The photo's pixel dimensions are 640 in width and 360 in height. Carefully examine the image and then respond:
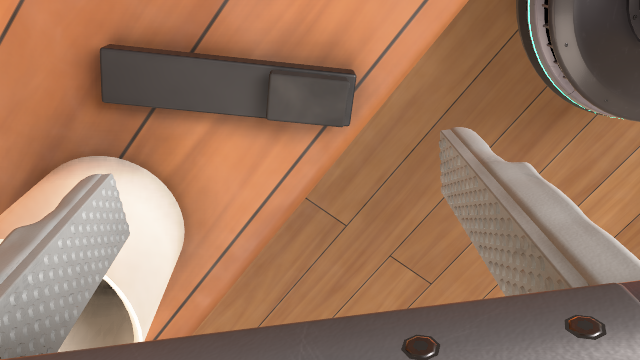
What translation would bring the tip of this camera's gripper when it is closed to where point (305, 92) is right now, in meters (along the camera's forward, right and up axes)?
(0.144, 0.005, 0.055)

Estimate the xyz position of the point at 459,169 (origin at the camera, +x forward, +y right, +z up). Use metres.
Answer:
(0.157, 0.041, 0.003)

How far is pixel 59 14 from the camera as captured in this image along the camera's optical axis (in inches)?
13.21

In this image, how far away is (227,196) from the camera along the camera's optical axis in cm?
38.7

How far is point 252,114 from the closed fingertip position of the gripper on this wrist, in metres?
0.169

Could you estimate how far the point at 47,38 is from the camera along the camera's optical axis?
341 mm

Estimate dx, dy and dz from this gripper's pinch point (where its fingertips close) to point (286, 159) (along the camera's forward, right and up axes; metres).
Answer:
(0.192, -0.010, 0.016)

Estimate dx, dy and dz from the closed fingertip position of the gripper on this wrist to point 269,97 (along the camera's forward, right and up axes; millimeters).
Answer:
(145, -18, 52)

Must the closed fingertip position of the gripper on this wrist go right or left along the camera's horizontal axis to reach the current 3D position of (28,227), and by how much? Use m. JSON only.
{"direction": "left", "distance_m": 0.065}

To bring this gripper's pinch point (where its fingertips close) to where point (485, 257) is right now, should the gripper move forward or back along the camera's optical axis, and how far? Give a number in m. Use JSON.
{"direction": "back", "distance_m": 0.041}

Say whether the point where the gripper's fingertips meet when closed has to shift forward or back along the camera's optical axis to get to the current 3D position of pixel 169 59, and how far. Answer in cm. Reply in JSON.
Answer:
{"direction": "forward", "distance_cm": 14.5}

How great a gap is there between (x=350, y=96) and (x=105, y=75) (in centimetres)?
15.4

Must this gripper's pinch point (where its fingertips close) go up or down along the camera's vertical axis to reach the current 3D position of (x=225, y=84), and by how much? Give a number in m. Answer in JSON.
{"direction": "up", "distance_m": 0.062}

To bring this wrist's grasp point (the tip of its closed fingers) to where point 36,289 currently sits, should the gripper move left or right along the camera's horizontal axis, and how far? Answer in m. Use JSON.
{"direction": "left", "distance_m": 0.053}

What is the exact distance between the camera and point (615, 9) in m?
0.785

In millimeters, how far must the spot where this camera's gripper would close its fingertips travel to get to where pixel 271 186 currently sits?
201

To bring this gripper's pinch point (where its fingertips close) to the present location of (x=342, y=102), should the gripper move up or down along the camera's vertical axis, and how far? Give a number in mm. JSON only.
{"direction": "up", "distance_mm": 49}

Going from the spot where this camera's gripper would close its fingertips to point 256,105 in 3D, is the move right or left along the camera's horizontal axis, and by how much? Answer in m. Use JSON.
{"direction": "left", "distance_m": 0.027}

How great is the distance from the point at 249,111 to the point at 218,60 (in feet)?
0.122

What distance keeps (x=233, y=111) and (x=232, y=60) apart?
0.105 ft
